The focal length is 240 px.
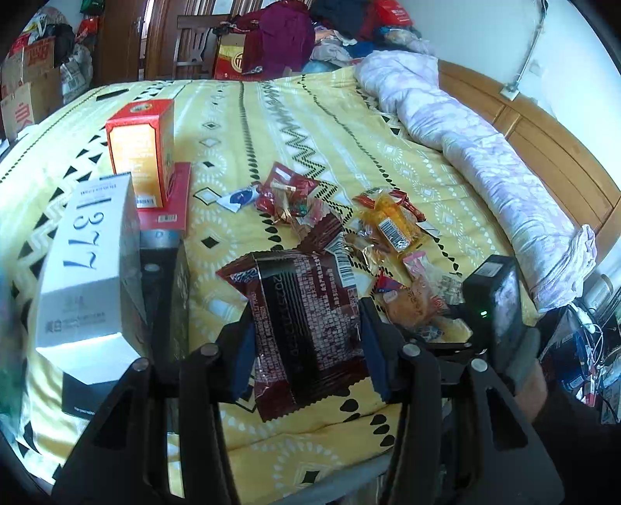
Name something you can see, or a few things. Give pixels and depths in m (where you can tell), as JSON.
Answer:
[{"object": "wooden headboard", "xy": [543, 144]}, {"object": "flat red box", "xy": [171, 210], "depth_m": 0.295}, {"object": "carton", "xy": [142, 150], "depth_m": 0.212}, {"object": "rolled pale lilac quilt", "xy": [477, 152], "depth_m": 0.527}]

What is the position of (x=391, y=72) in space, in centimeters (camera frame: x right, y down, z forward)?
(37.3, -77.5, 79.5)

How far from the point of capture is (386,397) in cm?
6.1

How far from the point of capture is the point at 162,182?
0.847ft

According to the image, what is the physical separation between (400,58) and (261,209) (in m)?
1.10

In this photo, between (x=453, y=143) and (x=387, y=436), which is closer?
(x=387, y=436)

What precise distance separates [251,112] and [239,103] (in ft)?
0.31

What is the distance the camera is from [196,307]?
0.23m

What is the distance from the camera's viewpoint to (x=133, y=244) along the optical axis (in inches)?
5.96

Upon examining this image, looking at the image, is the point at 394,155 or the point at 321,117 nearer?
the point at 394,155

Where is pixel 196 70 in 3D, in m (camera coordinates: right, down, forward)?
(-0.837, -1.333, 1.286)

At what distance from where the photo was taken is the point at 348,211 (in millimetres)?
427

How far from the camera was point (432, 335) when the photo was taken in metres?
0.27

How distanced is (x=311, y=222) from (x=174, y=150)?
330 mm

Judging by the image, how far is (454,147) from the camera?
0.58 metres

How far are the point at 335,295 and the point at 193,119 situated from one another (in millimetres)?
631

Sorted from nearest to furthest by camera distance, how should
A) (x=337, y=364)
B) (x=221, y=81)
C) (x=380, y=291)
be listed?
1. (x=337, y=364)
2. (x=380, y=291)
3. (x=221, y=81)

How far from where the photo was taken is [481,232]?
18.56 inches
